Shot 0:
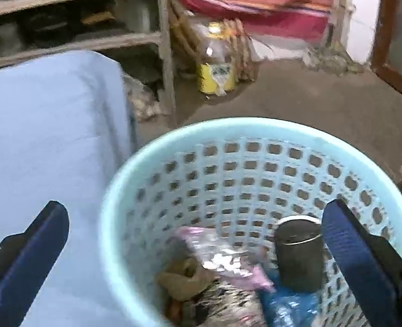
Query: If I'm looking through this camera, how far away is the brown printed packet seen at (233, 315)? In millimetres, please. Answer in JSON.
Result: {"estimate_mm": 302}
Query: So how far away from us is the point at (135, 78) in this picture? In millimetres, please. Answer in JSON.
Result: {"estimate_mm": 1193}
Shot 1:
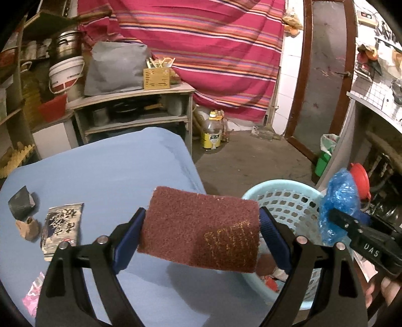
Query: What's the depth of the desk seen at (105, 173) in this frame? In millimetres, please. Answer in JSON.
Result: {"estimate_mm": 300}
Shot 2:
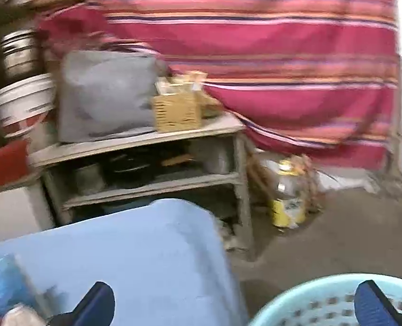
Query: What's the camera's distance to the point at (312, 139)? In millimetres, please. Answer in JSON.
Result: {"estimate_mm": 1408}
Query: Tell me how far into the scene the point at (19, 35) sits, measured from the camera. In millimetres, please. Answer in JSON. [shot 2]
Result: {"estimate_mm": 989}
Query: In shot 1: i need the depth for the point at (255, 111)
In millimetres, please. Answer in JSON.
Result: {"estimate_mm": 1497}
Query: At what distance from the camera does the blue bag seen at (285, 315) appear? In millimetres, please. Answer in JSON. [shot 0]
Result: {"estimate_mm": 290}
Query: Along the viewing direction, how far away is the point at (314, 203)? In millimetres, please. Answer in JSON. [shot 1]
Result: {"estimate_mm": 265}
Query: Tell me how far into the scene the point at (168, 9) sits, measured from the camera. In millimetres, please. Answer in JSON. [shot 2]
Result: {"estimate_mm": 1190}
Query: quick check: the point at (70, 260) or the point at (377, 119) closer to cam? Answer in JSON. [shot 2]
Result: {"estimate": "point at (70, 260)"}
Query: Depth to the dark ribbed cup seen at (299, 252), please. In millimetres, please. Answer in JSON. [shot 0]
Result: {"estimate_mm": 302}
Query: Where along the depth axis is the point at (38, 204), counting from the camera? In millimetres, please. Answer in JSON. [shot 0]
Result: {"estimate_mm": 259}
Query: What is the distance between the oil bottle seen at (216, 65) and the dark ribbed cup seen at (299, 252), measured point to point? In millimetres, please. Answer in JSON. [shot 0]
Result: {"estimate_mm": 1038}
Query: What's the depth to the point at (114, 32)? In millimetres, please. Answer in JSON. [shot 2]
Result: {"estimate_mm": 1242}
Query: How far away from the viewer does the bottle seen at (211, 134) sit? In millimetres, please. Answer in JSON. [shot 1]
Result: {"estimate_mm": 1195}
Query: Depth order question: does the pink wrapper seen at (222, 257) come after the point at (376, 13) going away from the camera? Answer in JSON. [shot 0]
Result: {"estimate": false}
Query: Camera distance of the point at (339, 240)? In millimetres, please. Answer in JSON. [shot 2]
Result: {"estimate_mm": 1158}
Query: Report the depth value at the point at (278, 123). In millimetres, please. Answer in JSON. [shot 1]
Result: {"estimate_mm": 1629}
